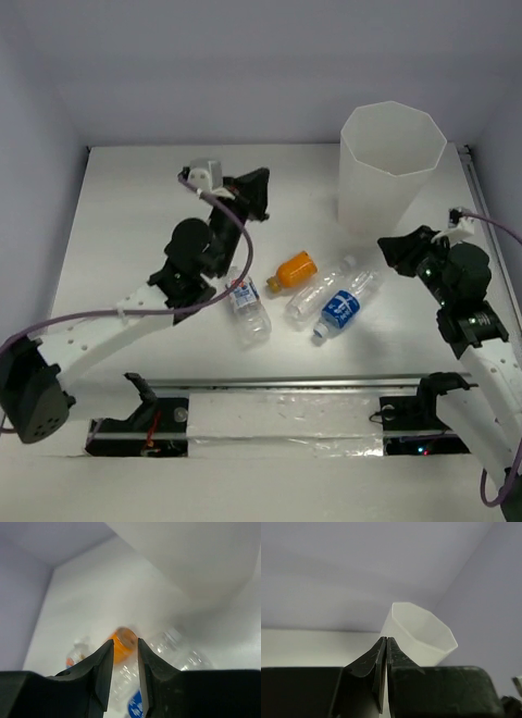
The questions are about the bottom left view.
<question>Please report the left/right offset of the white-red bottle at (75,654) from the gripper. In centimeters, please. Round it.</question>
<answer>14 cm to the left, approximately.</answer>
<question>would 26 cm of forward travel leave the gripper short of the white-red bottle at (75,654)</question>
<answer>No.</answer>
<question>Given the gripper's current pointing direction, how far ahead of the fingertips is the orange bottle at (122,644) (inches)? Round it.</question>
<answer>4 in from the fingertips.</answer>
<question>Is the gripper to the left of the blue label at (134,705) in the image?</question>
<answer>Yes.</answer>
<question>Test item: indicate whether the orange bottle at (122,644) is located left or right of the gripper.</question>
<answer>Left, as far as I can tell.</answer>
